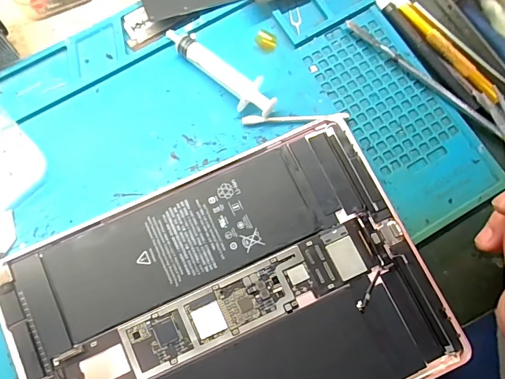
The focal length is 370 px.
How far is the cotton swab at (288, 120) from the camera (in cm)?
25.1
